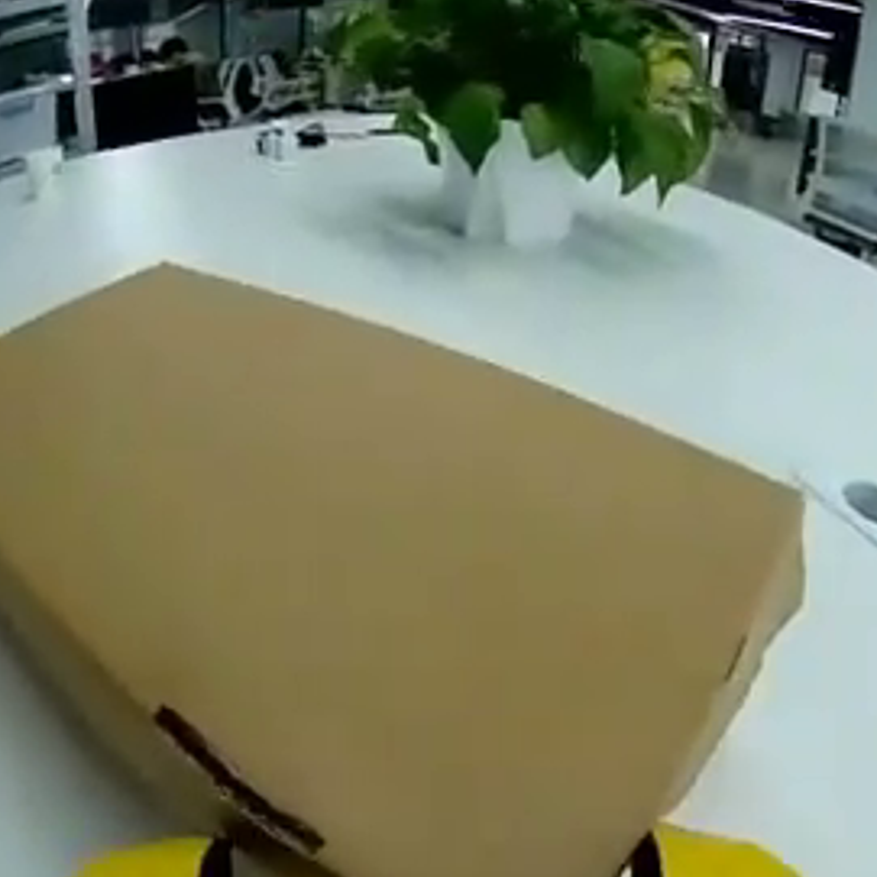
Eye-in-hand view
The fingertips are 3 inches off the table.
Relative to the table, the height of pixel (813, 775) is 0 inches.
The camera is 8 inches above the table.
